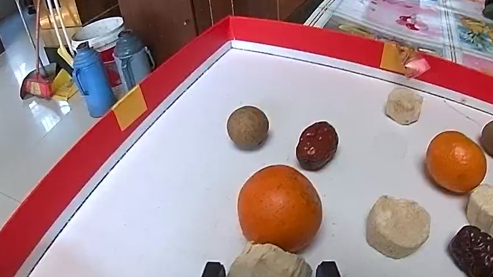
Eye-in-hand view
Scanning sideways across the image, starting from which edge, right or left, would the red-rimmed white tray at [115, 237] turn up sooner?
left
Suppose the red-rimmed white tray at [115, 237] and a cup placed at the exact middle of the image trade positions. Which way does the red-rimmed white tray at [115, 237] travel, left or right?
right
